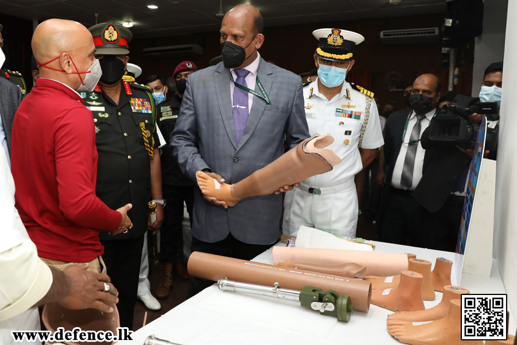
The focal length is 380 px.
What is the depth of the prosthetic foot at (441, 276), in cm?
130.8
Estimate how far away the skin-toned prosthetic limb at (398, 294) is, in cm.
111.1
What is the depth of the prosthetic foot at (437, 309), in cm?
102.3
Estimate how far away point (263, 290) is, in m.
1.151
